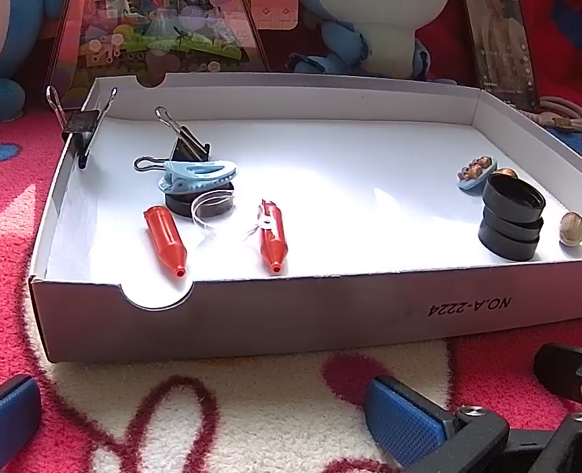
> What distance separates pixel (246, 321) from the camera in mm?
153
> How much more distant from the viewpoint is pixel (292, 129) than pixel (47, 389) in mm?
196
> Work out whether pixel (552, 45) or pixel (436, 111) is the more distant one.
pixel (552, 45)
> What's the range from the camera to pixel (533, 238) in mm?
234
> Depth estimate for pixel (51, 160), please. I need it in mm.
274
